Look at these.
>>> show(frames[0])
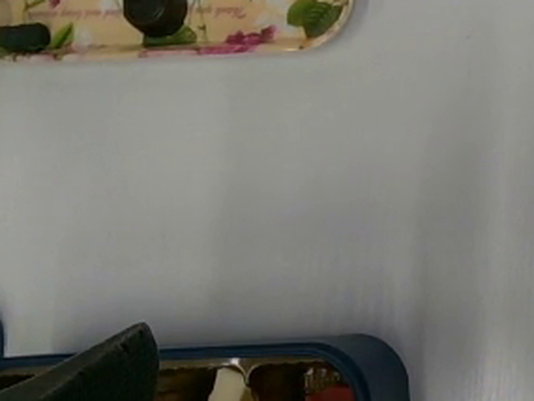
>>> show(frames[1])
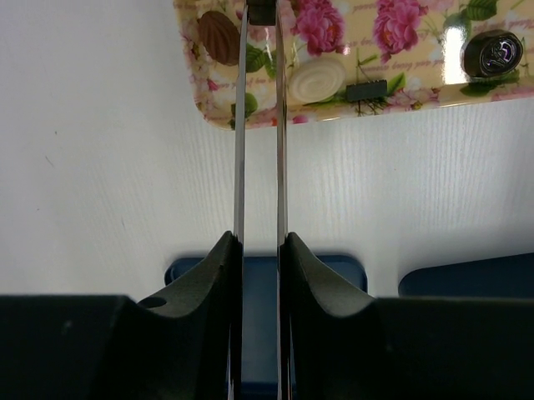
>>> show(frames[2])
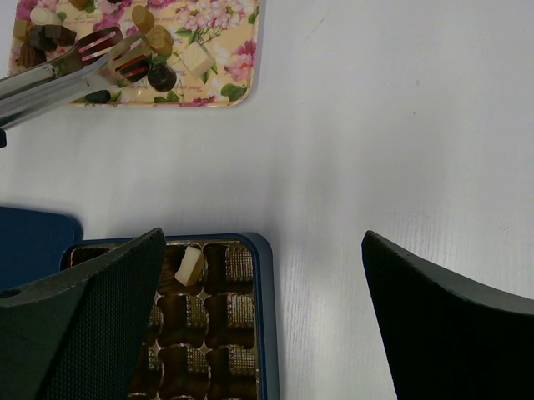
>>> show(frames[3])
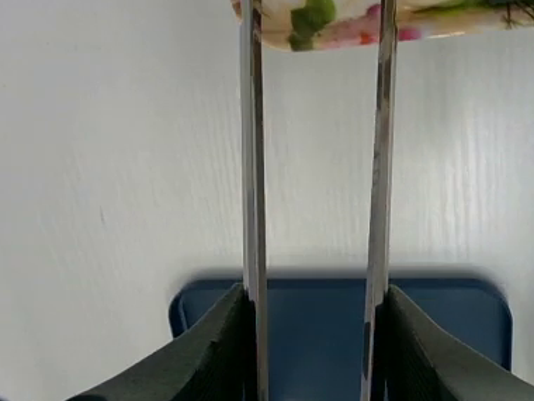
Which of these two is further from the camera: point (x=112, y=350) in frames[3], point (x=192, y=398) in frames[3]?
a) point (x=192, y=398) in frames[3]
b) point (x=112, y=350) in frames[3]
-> b
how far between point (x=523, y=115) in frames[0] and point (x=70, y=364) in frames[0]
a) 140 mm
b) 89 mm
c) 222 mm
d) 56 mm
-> c
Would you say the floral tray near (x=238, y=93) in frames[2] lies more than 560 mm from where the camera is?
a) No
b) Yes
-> a
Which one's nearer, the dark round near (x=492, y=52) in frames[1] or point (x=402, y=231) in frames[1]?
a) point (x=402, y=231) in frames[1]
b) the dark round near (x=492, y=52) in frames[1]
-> b
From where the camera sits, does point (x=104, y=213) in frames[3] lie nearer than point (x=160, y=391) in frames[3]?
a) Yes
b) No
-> b
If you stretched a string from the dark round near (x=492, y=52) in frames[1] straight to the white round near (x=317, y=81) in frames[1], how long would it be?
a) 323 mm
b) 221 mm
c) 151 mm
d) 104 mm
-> d
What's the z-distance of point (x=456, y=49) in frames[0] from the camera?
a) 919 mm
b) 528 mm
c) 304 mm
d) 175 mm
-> c
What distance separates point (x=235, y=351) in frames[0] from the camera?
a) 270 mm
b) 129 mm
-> a
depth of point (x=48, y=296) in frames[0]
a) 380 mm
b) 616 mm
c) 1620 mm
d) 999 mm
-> a
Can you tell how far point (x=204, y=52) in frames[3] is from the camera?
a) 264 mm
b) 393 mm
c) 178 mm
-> a
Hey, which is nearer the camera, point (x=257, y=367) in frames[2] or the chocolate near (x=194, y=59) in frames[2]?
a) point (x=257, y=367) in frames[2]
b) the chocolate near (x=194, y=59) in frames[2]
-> a
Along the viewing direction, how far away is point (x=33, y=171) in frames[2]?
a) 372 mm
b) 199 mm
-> a
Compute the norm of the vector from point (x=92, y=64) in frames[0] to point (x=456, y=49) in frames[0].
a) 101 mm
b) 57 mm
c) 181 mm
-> c
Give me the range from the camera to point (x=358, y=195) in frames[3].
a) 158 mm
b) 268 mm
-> b
